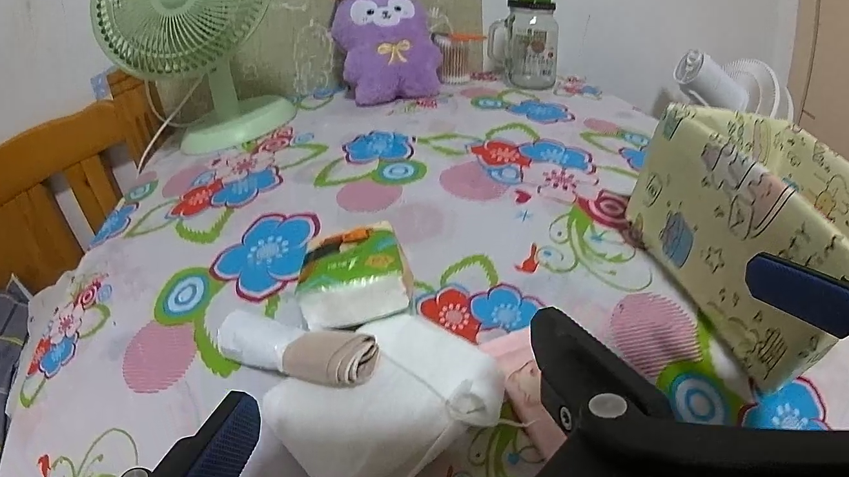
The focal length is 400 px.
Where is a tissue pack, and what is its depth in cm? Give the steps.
Location: (354, 277)
Edge pixels: (295, 291), (407, 264)
Apparent size = √((407 − 295)² + (291 − 264)²) = 115 px
Actual size ≈ 5.5 cm
Depth = focal length × actual size ÷ apparent size = 400 × 5.5 ÷ 115 = 19.1 cm
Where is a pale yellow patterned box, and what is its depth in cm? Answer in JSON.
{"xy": [731, 187], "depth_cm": 15.4}
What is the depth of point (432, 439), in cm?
14.5
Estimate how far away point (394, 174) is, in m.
0.342
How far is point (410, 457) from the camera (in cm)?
14.1
